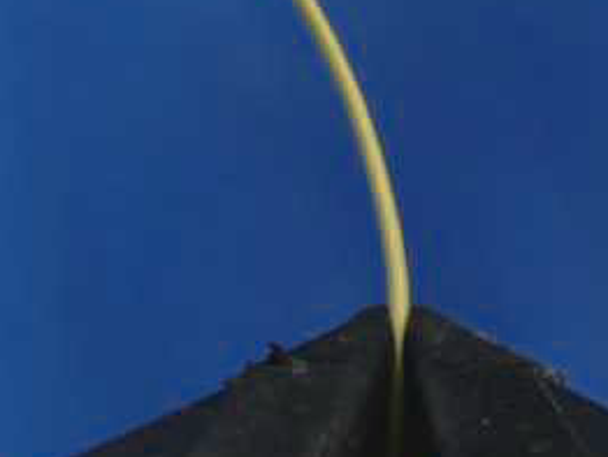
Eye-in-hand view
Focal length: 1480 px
Prompt: Next, the distance between pixel [182, 293] and pixel [193, 374]. Measure in inches.
Response: about 0.6 inches

Prompt: What depth would a depth sensor at the camera report for pixel [507, 256]? Measure in inches.
Response: about 11.5 inches

Prompt: Looking at this photo, what's the depth of pixel [105, 358]? Measure in inches.
Response: about 10.7 inches

